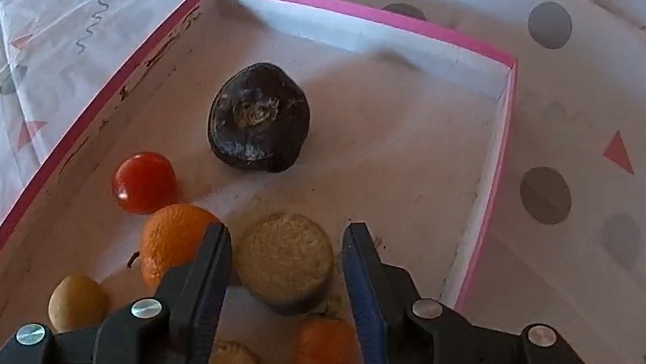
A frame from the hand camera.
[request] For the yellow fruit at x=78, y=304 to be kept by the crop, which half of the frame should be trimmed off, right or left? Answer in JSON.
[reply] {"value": "right"}
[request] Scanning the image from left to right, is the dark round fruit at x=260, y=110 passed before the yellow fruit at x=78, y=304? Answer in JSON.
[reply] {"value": "no"}
